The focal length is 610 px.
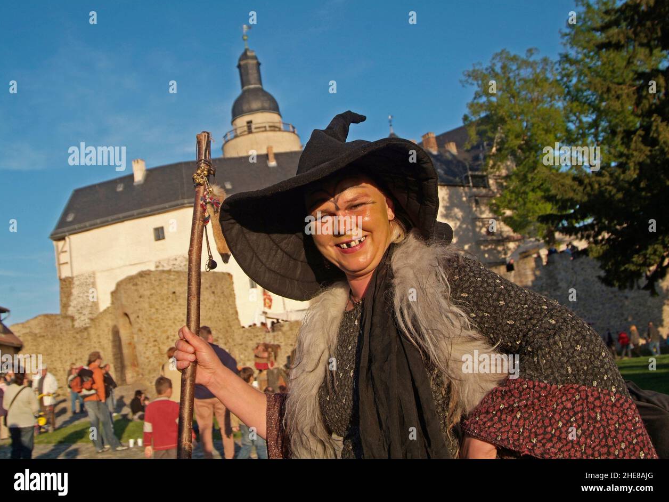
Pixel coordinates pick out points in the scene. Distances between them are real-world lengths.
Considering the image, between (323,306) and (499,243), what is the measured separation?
43910mm

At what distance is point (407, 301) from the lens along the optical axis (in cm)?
201

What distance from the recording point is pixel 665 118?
14.9m

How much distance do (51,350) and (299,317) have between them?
14.7 metres

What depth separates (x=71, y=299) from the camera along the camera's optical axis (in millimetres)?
42876

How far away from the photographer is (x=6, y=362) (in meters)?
19.0

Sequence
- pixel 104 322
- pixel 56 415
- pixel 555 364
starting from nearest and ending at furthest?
pixel 555 364
pixel 56 415
pixel 104 322

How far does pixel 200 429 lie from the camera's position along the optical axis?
28.5ft

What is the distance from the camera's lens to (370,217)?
2.31 m

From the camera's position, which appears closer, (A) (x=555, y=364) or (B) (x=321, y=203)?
(A) (x=555, y=364)

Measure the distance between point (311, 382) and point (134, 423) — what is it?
15.0 m

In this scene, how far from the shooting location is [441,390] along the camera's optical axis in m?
1.95

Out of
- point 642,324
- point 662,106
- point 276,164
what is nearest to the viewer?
point 662,106

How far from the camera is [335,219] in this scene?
7.66 feet

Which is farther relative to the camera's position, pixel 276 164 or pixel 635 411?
pixel 276 164

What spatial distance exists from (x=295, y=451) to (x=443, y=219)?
134 ft

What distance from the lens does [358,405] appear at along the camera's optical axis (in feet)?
7.01

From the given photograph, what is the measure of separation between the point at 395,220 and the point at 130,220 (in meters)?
43.1

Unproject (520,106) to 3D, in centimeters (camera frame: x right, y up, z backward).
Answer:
(1019, 791, -3351)

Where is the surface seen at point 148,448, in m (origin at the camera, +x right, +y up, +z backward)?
(-2.01, -2.14, -6.61)

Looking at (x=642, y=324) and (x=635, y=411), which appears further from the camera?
(x=642, y=324)

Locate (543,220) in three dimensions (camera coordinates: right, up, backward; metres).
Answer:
(6.56, 0.95, -19.26)

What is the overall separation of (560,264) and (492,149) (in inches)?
374
